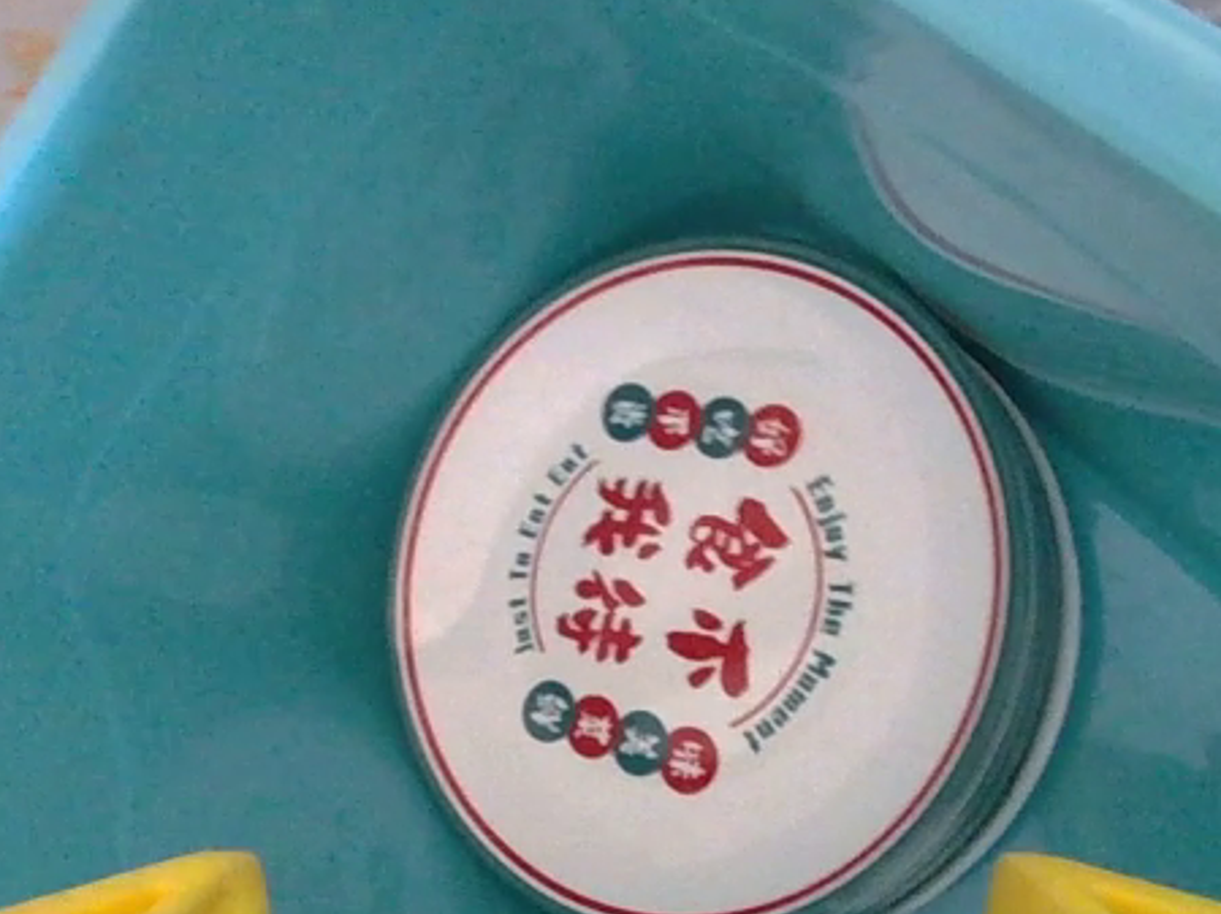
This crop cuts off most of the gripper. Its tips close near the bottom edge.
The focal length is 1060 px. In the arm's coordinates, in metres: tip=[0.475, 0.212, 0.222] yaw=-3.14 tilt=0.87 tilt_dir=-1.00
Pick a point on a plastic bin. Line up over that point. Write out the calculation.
Plastic bin: pixel (356, 107)
Going straight down, the gripper lands at: (1064, 817)
Error right in the image ≈ -0.107 m
Error up in the image ≈ 0.153 m
Image right, in the arm's axes = (cos(yaw), sin(yaw)) = (cos(-3.14), sin(-3.14)) = (-1.000, -0.002)
Image up, in the arm's axes = (-sin(yaw), cos(yaw)) = (0.002, -1.000)
Move = error right · image right + error up · image up = -0.107 · (-1.000, -0.002) + 0.153 · (0.002, -1.000) = (0.107, -0.153) m
New position = tip + move = (0.475, 0.212) + (0.107, -0.153) = (0.582, 0.059) m
Length of the move = √(0.107² + (-0.153)²) = 0.187 m
Lined up already (within 0.02 m)? 0.187 ≥ 0.02, so no
